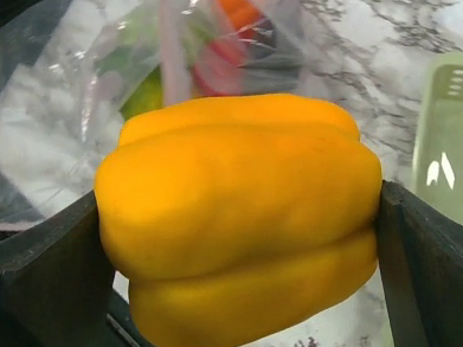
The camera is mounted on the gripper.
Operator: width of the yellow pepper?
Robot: around 7.8 cm
